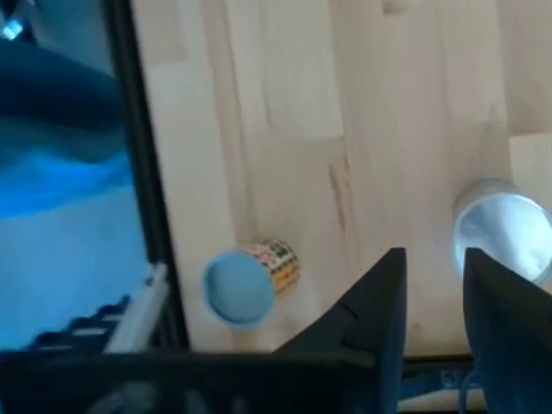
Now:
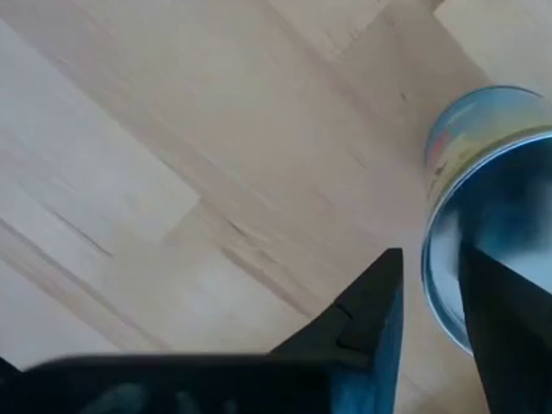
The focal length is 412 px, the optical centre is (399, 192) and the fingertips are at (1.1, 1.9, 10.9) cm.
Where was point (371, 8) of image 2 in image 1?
[485, 115]
